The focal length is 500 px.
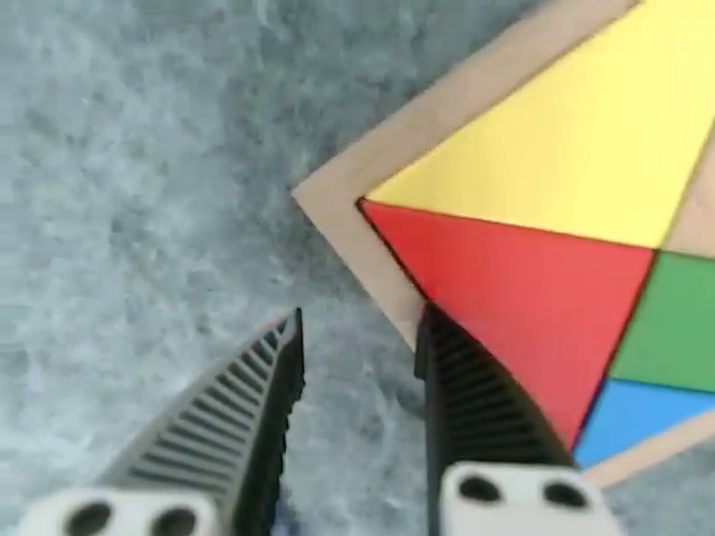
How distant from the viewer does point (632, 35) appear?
9.4cm

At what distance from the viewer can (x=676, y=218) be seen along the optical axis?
0.358 ft

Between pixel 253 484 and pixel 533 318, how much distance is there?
7.5cm

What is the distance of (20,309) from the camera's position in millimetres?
129

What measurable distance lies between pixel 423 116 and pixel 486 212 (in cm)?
2.5

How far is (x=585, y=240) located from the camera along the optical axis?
4.42 inches

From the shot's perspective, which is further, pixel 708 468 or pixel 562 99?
pixel 708 468

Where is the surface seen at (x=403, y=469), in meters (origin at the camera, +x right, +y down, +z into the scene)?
(0.014, 0.057, 0.145)

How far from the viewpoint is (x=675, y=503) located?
0.145 metres

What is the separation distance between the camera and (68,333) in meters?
0.131

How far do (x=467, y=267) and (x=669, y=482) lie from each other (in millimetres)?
92

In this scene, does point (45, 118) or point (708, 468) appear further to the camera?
point (708, 468)

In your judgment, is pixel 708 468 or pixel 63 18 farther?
pixel 708 468

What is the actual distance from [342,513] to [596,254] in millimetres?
104

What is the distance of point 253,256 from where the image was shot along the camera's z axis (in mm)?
120

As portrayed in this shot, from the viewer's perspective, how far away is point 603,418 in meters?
0.134

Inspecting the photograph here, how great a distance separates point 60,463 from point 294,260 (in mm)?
98

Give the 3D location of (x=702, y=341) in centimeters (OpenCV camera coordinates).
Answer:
(8.4, 1.7, 12.2)

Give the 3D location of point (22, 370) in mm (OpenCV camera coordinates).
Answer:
(-90, 27, 136)

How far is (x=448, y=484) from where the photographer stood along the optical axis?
0.240 feet

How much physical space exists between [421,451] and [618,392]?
0.177 feet
